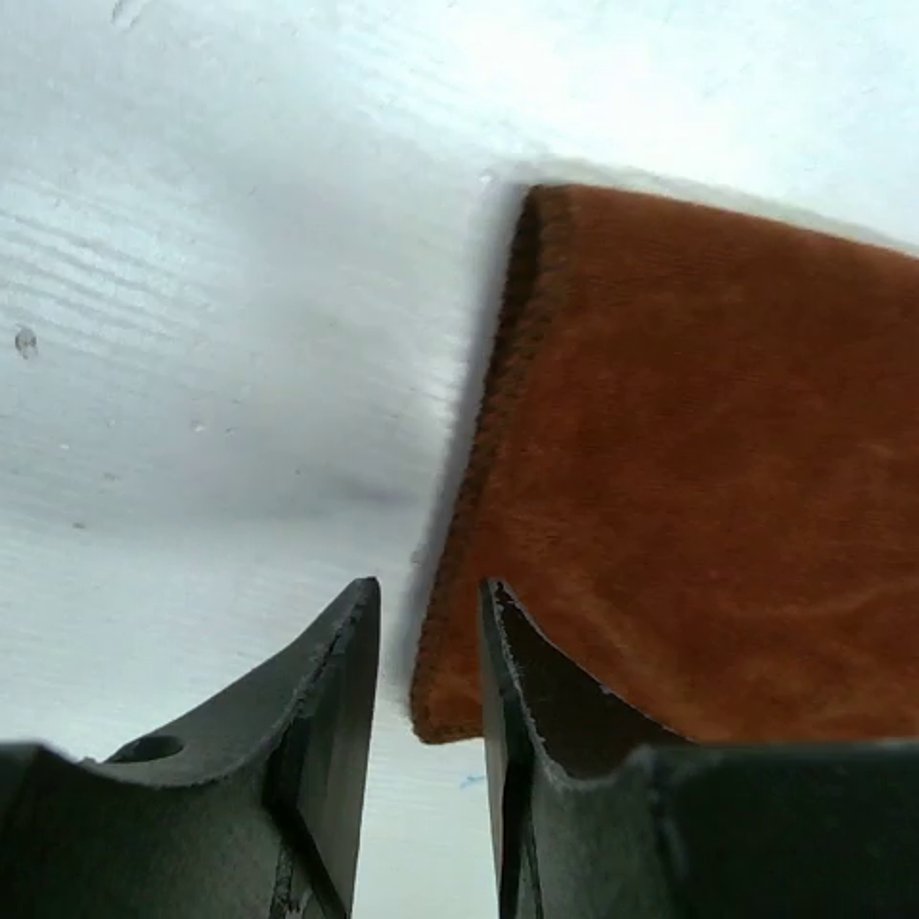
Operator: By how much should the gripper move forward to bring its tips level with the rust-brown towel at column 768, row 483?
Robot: Close to 1.4 in.
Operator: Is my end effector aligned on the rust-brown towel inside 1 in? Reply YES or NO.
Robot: NO.
